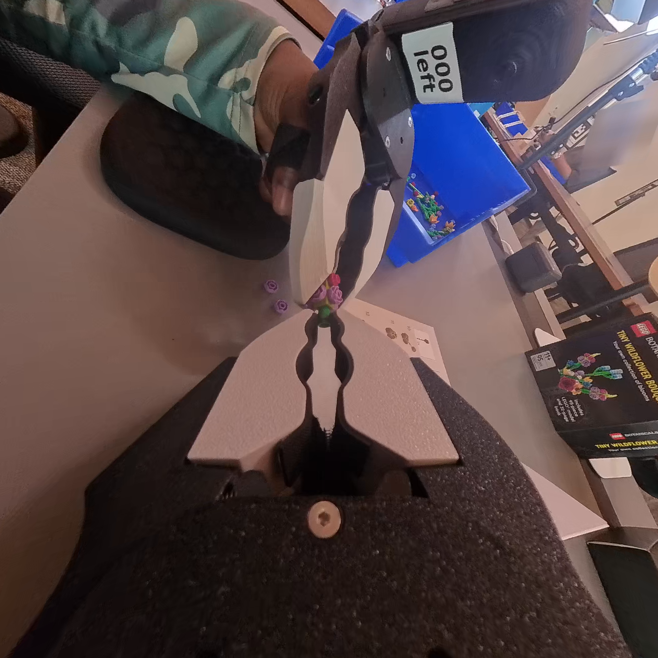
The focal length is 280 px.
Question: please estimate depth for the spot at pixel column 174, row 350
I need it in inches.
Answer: About 5.7 inches from the camera.

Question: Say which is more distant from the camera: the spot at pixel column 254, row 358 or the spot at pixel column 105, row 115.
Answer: That's the spot at pixel column 105, row 115.

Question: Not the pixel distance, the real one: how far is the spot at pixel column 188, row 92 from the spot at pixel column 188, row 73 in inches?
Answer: Around 0.4 inches, point to point.

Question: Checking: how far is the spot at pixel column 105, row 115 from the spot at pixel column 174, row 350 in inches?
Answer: About 6.6 inches apart.

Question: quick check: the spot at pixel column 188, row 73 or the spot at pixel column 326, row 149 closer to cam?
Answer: I'd say the spot at pixel column 326, row 149.

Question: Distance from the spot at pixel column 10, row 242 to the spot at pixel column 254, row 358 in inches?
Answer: Best guess: 5.2 inches.

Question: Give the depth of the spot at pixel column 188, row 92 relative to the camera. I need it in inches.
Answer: Roughly 6.6 inches.

